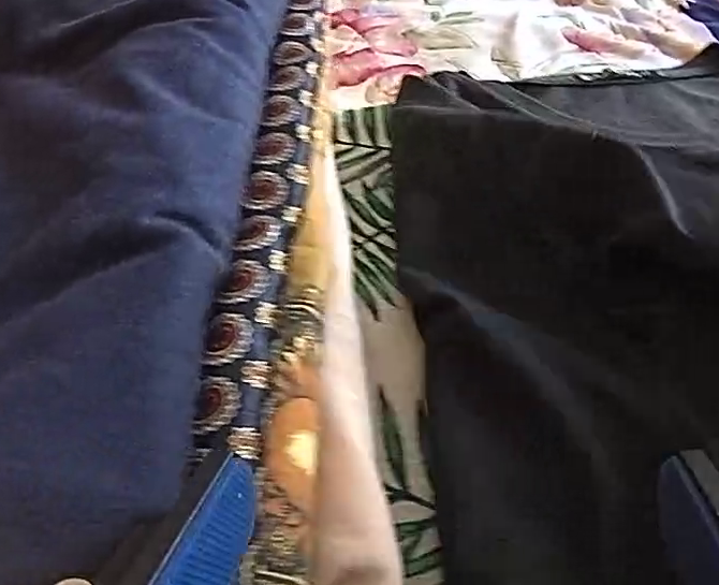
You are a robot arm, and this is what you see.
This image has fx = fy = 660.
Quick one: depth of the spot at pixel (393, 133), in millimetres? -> Somewhere near 298 millimetres.
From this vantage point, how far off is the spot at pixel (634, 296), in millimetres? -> The depth is 219 millimetres.
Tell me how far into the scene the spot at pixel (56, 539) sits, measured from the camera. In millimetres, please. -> Around 99 millimetres.
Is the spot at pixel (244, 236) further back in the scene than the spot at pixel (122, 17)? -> no
